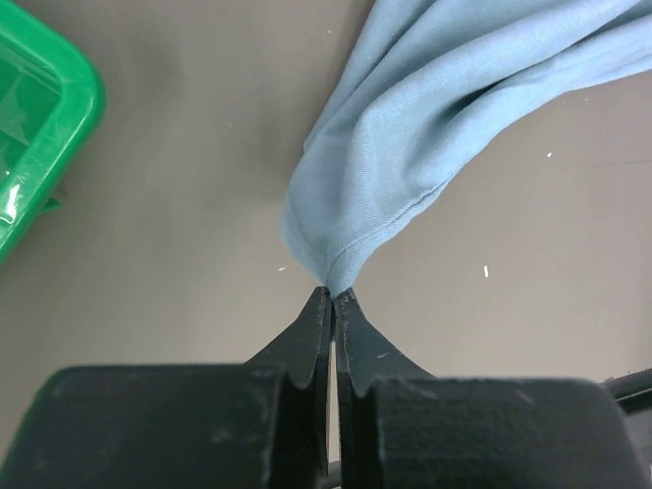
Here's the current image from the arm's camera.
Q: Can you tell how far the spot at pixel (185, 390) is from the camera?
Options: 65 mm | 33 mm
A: 33 mm
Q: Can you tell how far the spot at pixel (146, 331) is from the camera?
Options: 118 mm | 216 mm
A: 216 mm
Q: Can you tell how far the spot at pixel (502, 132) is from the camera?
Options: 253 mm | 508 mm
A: 253 mm
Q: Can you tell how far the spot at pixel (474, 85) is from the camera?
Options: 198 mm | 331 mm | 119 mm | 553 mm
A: 198 mm
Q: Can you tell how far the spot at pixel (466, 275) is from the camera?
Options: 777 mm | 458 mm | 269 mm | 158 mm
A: 269 mm
